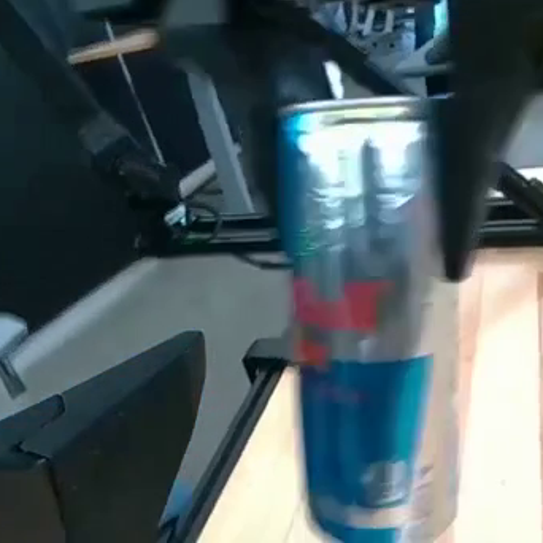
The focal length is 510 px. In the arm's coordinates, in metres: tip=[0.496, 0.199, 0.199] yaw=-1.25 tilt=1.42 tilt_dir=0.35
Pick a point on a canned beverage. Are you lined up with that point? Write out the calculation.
Canned beverage: at (378, 377)
Where the gripper would land if it went straight down: (422, 520)
Error right in the image ≈ -0.005 m
Error up in the image ≈ 0.016 m
Image right, in the arm's axes = (cos(yaw), sin(yaw)) = (cos(-1.25), sin(-1.25)) = (0.315, -0.949)
Image up, in the arm's axes = (-sin(yaw), cos(yaw)) = (0.949, 0.315)
Move = error right × image right + error up × image up = -0.005 × (0.315, -0.949) + 0.016 × (0.949, 0.315) = (0.014, 0.010) m
New position = tip + move = (0.496, 0.199) + (0.014, 0.010) = (0.510, 0.209) m
Distance to move = √(0.014² + 0.010²) = 0.017 m
Lined up (within 0.02 m)? 0.017 < 0.02, so yes
